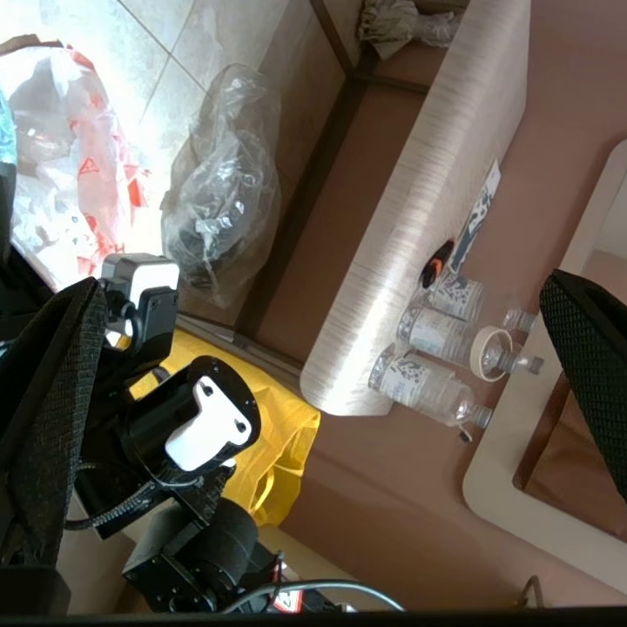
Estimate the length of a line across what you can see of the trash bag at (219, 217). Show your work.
True span ≈ 36.3 cm
Opposite edges: (191, 287), (273, 89)
Apparent span = √((273 − 191)² + (287 − 89)²) = 214 px
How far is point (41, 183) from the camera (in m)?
0.57
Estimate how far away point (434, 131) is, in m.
0.77
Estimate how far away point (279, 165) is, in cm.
113.7
